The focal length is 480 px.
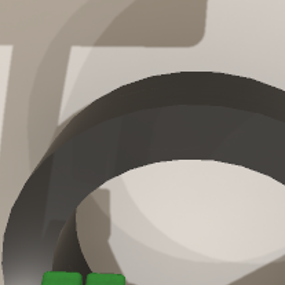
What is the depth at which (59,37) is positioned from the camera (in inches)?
5.08

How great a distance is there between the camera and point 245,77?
0.416ft

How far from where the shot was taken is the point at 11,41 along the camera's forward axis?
0.431 feet

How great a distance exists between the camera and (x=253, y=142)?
0.109m

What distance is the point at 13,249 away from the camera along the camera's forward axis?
0.132 metres
